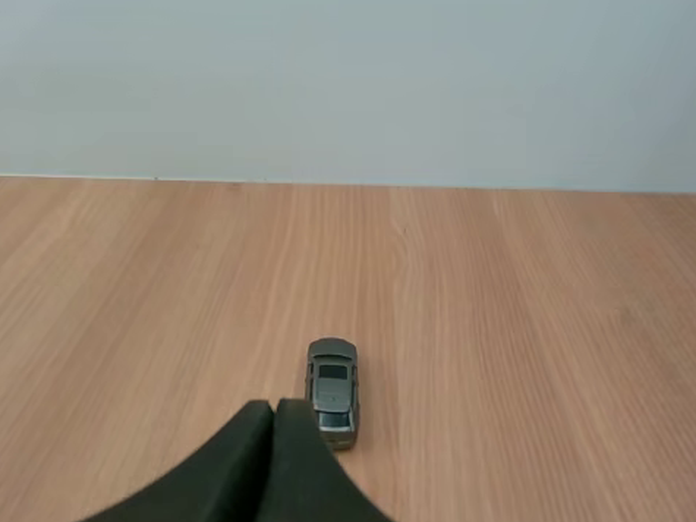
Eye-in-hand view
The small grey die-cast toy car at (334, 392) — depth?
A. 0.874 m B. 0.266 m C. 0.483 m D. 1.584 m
B
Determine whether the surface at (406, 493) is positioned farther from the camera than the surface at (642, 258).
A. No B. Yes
A
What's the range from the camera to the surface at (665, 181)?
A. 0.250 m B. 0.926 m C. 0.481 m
C
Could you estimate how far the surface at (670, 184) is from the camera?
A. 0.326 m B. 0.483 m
B
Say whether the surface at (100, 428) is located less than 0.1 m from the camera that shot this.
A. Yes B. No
B
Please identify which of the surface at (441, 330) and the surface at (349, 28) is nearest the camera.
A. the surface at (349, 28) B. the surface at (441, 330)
B
